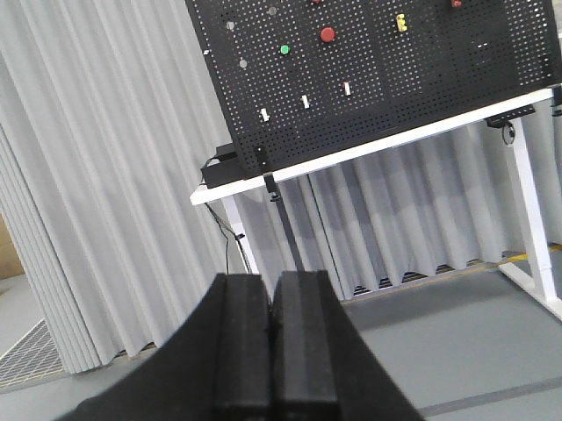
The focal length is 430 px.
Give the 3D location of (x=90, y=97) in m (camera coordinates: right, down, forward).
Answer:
(-0.815, -0.419, 1.959)

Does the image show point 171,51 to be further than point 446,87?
Yes

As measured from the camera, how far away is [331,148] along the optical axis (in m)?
1.286

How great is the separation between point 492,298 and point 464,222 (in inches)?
15.42

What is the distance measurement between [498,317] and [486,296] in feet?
0.566

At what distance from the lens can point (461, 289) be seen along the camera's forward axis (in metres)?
1.892

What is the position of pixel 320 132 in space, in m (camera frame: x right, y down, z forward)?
(0.146, -0.174, 1.276)

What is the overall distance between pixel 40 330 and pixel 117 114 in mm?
1621

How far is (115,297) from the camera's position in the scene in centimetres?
210.4

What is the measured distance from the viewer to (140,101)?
6.353 ft

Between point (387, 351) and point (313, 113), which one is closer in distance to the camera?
point (313, 113)

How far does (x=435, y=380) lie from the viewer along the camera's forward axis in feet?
4.630

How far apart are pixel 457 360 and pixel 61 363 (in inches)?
76.10

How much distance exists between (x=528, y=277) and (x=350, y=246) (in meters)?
0.737

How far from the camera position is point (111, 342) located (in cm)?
217.9

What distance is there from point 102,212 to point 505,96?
169.4cm

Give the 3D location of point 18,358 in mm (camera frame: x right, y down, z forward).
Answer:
(-1442, 955, 2481)

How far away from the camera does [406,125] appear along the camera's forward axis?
1270 mm

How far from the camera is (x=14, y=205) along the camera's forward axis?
199.2cm

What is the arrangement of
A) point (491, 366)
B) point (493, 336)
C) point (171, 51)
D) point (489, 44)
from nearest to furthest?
point (489, 44), point (491, 366), point (493, 336), point (171, 51)

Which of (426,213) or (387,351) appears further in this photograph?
(426,213)

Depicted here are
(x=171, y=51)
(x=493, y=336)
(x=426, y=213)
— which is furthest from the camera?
(x=426, y=213)

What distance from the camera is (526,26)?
1214mm
